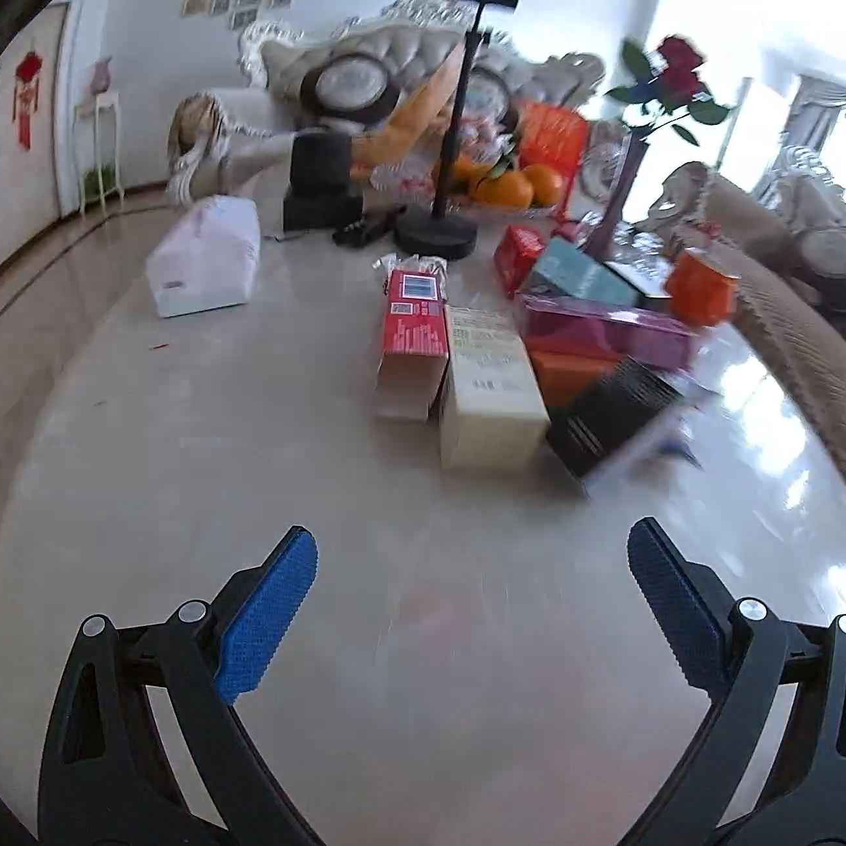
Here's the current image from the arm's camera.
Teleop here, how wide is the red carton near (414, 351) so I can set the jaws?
0.036 m
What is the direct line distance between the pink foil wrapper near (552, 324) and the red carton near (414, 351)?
0.088 m
